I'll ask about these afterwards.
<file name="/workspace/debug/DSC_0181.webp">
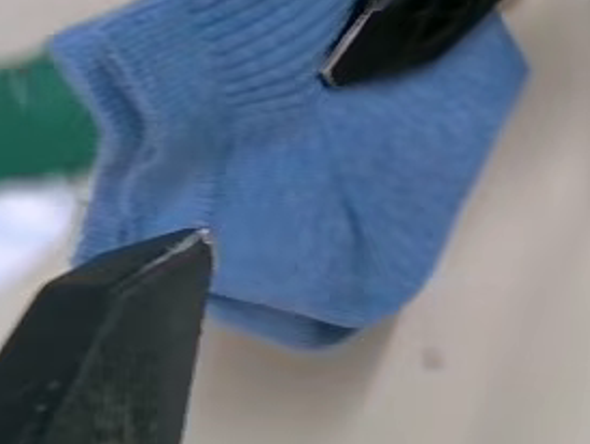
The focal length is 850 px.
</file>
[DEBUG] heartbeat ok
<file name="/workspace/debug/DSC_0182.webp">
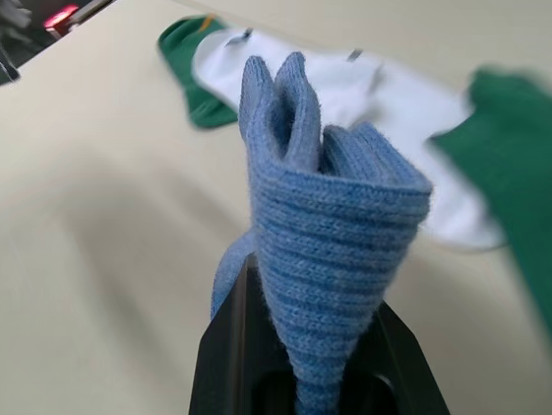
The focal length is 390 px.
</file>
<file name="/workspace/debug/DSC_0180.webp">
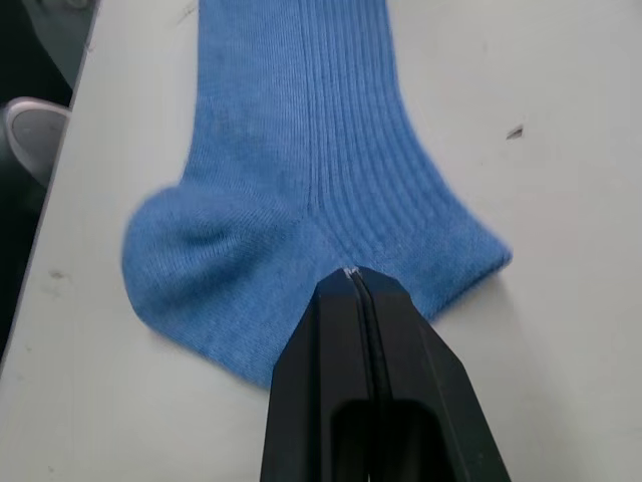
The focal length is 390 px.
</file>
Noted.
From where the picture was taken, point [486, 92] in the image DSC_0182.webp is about 229 mm away.
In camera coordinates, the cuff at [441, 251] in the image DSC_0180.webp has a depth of 108 mm.
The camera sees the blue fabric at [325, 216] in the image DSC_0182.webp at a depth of 53 mm.
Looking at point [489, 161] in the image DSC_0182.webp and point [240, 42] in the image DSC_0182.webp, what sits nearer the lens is point [489, 161] in the image DSC_0182.webp.
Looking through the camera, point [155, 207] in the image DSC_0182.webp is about 284 mm away.
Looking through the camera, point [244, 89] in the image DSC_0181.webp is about 189 mm away.
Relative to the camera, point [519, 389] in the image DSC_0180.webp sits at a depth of 96 mm.
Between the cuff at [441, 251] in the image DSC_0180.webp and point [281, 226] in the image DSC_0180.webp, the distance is 47 mm.
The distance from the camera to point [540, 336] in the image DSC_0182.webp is 160 mm.
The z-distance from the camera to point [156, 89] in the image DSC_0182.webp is 391 mm.
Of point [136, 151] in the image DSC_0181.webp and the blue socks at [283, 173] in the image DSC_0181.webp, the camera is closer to point [136, 151] in the image DSC_0181.webp.
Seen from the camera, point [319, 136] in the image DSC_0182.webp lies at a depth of 69 mm.
